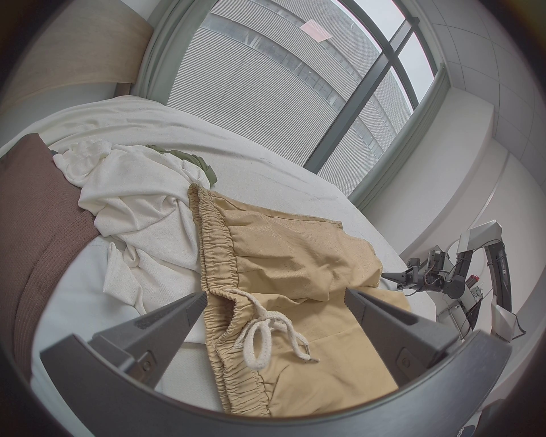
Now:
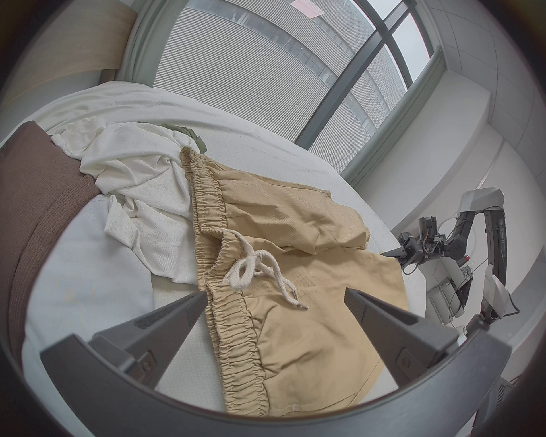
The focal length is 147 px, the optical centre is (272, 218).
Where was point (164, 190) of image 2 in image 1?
[169, 238]
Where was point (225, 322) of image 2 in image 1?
[236, 389]
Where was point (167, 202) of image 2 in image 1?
[173, 253]
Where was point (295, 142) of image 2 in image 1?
[304, 165]
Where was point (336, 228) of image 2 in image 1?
[351, 270]
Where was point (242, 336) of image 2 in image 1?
[254, 401]
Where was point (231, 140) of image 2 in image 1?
[242, 167]
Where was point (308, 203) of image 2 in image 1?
[322, 245]
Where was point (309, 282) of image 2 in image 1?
[321, 332]
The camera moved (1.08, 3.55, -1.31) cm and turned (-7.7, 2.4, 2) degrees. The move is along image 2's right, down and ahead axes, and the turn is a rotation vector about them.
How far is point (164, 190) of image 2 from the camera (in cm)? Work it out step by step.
In image 1: (169, 238)
Lens distortion: too large to triangulate
Estimated depth ≈ 13.3 cm
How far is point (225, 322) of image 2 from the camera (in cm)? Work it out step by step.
In image 1: (236, 389)
Lens distortion: too large to triangulate
Estimated depth ≈ 9.2 cm
